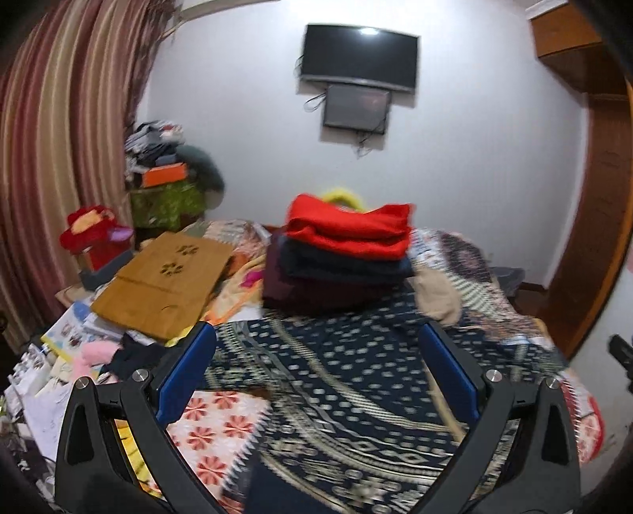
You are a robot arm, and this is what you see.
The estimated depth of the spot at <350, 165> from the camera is 150.9 cm.
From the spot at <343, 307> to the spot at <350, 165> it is 128.1 cm.
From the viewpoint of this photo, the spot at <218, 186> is 162.9 cm away.
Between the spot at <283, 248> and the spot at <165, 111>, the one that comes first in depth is the spot at <283, 248>.
